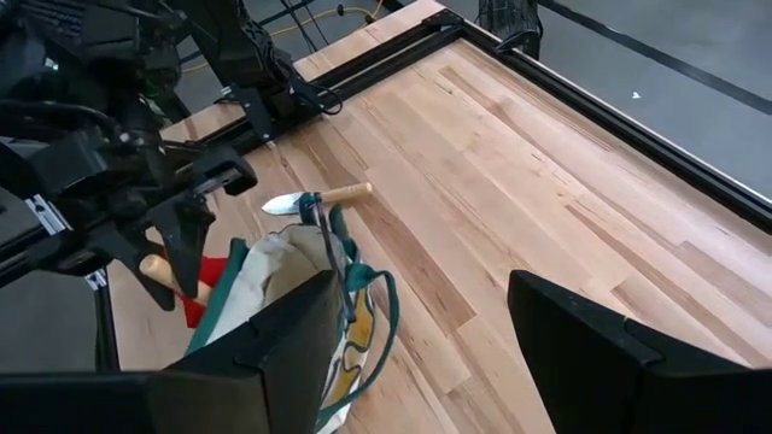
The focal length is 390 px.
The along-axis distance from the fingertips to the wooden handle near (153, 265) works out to 17.2cm.
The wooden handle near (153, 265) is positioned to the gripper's left.
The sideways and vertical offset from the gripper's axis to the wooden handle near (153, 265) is 19.8cm left and 8.5cm down.
